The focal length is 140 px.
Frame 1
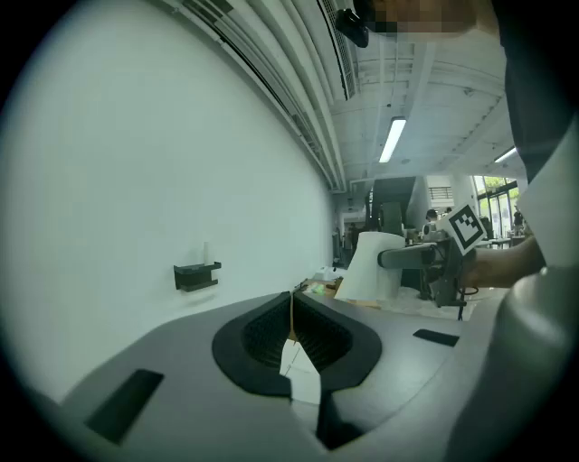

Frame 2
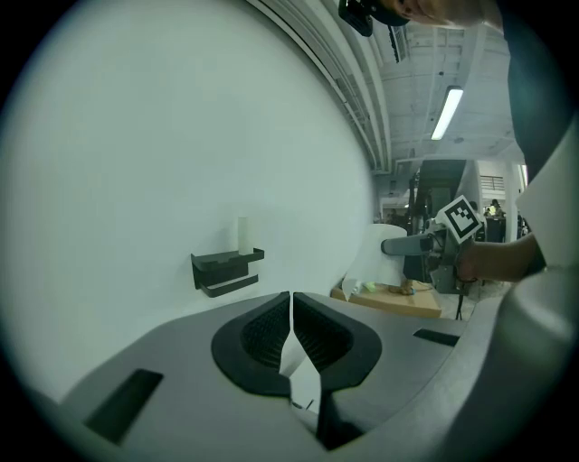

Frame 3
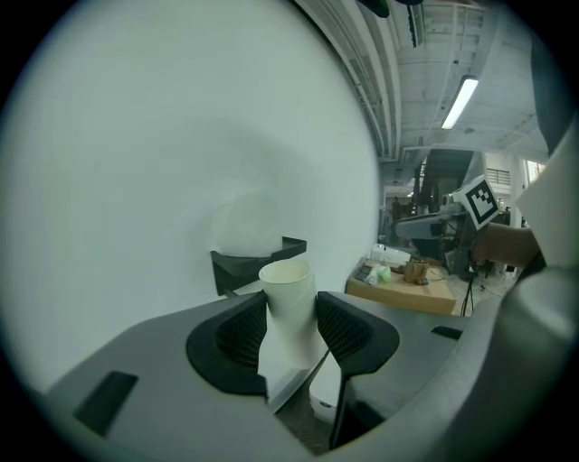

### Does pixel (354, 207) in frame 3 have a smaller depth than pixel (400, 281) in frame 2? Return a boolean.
False

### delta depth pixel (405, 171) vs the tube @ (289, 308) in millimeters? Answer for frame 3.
3723

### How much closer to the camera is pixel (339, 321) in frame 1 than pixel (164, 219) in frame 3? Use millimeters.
95

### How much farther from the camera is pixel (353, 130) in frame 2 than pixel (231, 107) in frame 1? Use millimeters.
1051

